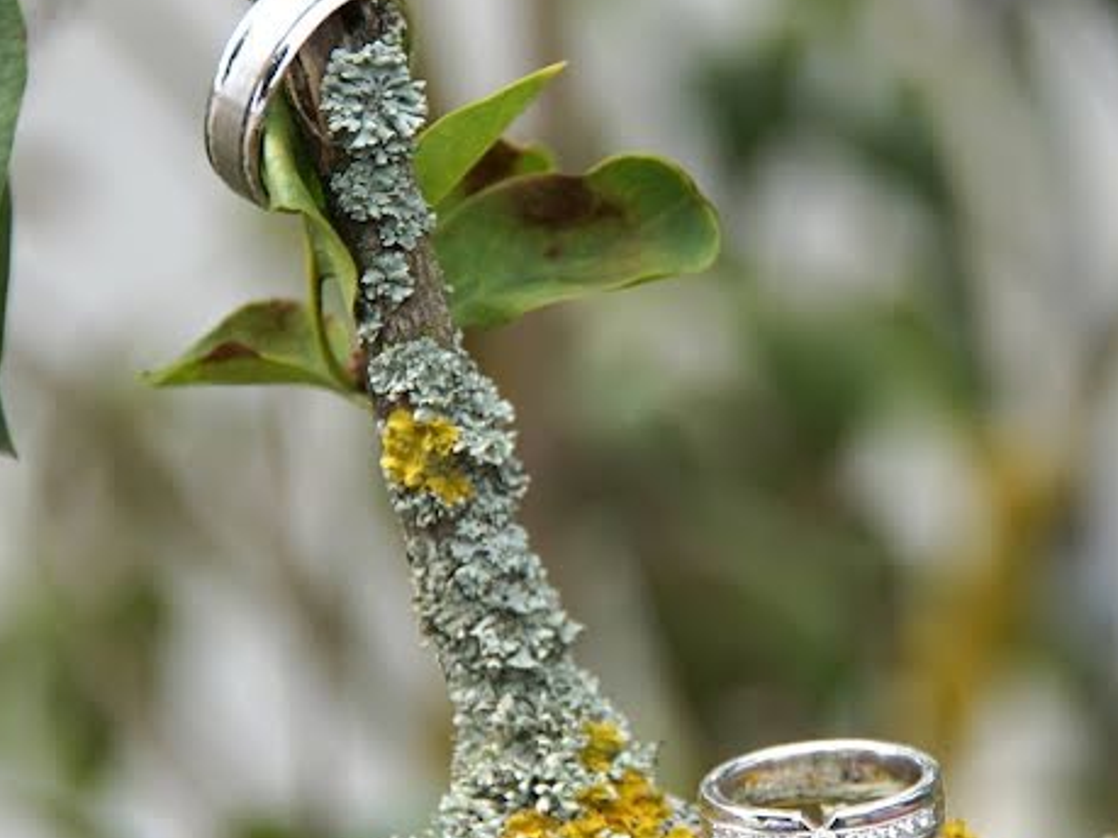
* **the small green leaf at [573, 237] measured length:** 2.5 centimetres.
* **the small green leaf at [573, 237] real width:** 1.1 centimetres.
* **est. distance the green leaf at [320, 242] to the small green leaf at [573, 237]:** 2.5 centimetres.
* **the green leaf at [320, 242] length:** 2.5 centimetres.
